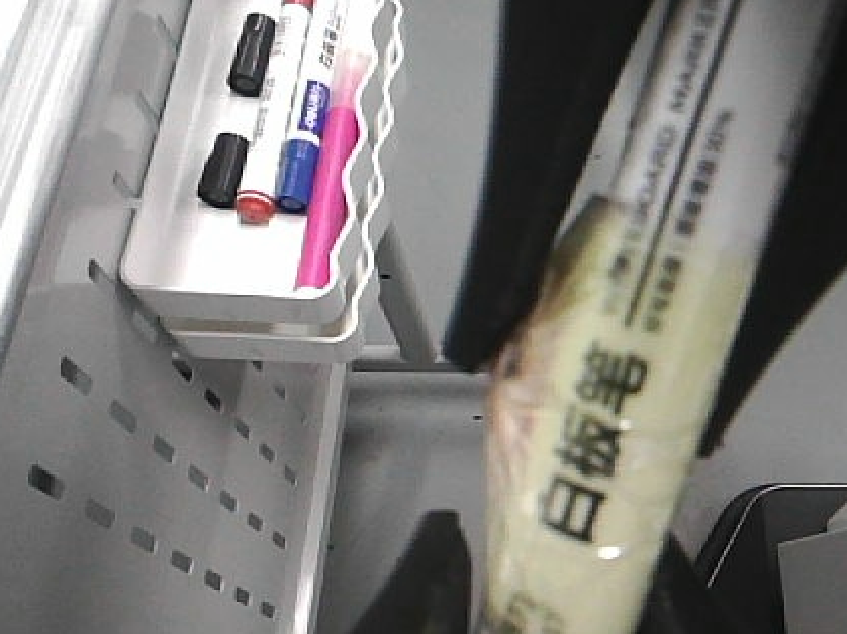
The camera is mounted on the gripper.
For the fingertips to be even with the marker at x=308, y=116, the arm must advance 340 mm.
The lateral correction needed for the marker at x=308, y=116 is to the left.
